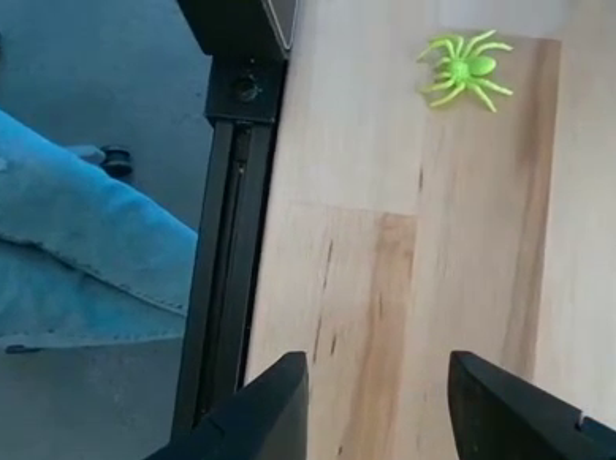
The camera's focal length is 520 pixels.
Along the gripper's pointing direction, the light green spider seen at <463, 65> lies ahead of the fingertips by 9.7 centimeters.
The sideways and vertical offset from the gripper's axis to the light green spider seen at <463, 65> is 3.2 centimeters to the right and 6.5 centimeters up.
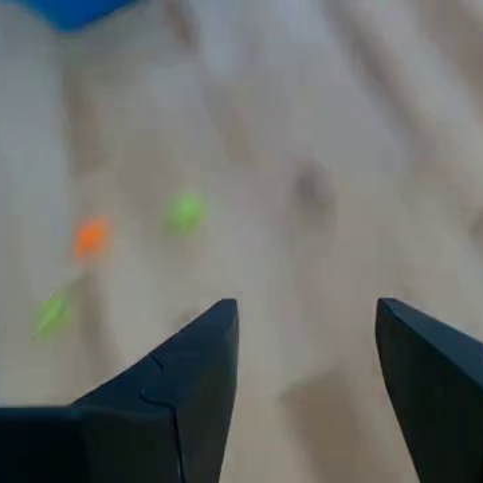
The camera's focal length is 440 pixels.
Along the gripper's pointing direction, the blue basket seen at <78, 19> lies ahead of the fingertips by 28.5 centimeters.
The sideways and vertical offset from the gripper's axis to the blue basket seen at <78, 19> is 16.5 centimeters to the left and 10.0 centimeters up.
